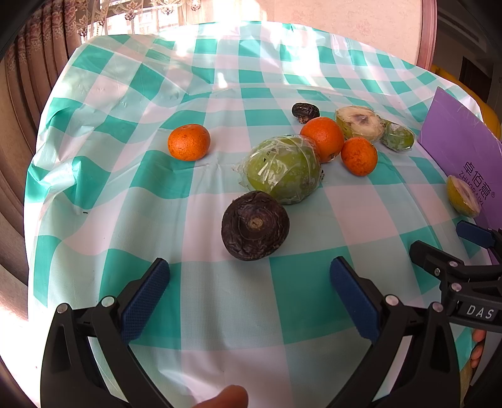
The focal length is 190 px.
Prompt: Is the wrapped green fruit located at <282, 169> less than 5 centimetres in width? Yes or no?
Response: No

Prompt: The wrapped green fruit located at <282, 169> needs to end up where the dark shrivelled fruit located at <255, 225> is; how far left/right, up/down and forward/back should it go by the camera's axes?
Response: Left by 2.0 centimetres; down by 3.6 centimetres; back by 2.2 centimetres

